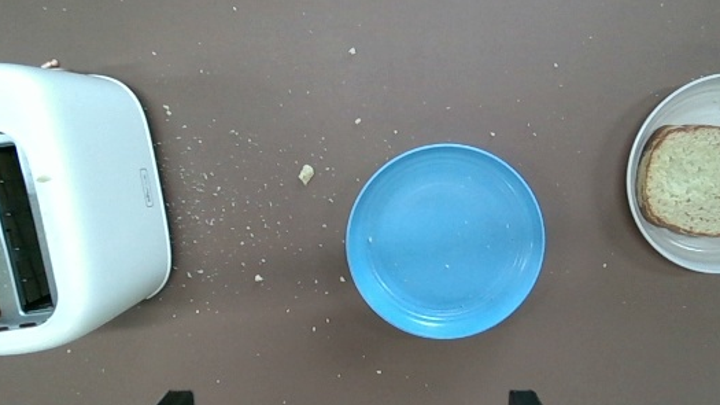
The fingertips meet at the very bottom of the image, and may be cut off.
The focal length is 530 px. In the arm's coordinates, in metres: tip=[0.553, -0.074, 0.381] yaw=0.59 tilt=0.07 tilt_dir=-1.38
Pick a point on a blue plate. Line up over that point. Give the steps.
Blue plate: at (445, 232)
Spot straight below the gripper: (387, 205)
Error right in the picture: about 0.057 m
Error up in the picture: about -0.030 m
Picture right, in the arm's axes = (cos(yaw), sin(yaw)) = (cos(0.59), sin(0.59)) = (0.831, 0.556)
Picture up, in the arm's axes = (-sin(yaw), cos(yaw)) = (-0.556, 0.831)
Move = error right * picture right + error up * picture up = 0.057 * (0.831, 0.556) + (-0.030) * (-0.556, 0.831) = (0.064, 0.007) m
New position = tip + move = (0.553, -0.074) + (0.064, 0.007) = (0.617, -0.067) m
Length of the move = sqrt(0.064^2 + 0.007^2) = 0.064 m
Lined up already (within 0.02 m)? 0.064 >= 0.02, so no
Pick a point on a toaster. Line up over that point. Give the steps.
Toaster: at (51, 147)
Spot straight below the gripper: (387, 205)
Error right in the picture: about -0.240 m
Error up in the picture: about 0.073 m
Picture right, in the arm's axes = (cos(yaw), sin(yaw)) = (cos(0.59), sin(0.59)) = (0.831, 0.556)
Picture up, in the arm's axes = (-sin(yaw), cos(yaw)) = (-0.556, 0.831)
Move = error right * picture right + error up * picture up = -0.240 * (0.831, 0.556) + 0.073 * (-0.556, 0.831) = (-0.240, -0.073) m
New position = tip + move = (0.553, -0.074) + (-0.240, -0.073) = (0.313, -0.147) m
Length of the move = sqrt((-0.240)^2 + (-0.073)^2) = 0.251 m
Lined up already (within 0.02 m)? 0.251 >= 0.02, so no
